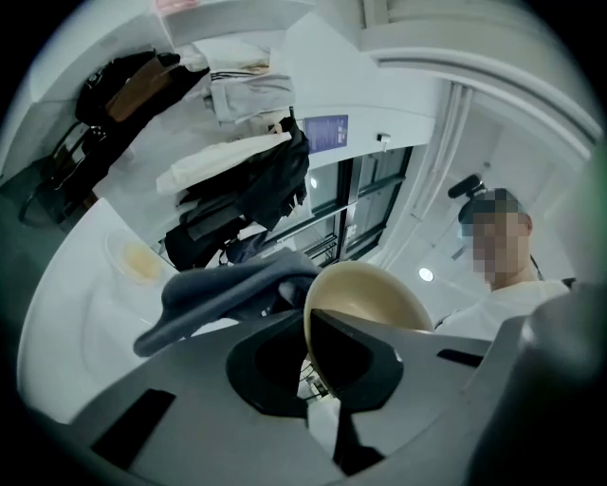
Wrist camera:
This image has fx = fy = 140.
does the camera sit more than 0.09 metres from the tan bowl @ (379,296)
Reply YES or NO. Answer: YES
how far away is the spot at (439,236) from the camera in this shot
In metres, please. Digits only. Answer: 3.08
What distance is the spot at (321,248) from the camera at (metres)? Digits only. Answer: 2.85
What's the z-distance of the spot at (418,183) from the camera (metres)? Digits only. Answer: 2.75
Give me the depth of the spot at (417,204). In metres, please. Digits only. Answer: 3.13
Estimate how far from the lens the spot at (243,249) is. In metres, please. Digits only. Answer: 0.93
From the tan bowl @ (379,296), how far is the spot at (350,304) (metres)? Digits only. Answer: 0.03
